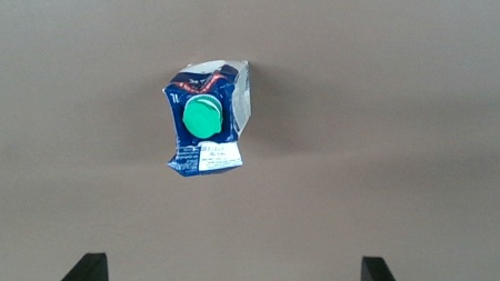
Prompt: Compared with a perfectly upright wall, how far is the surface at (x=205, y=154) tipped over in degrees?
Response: 80

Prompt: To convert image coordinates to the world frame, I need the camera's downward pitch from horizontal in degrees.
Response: 73

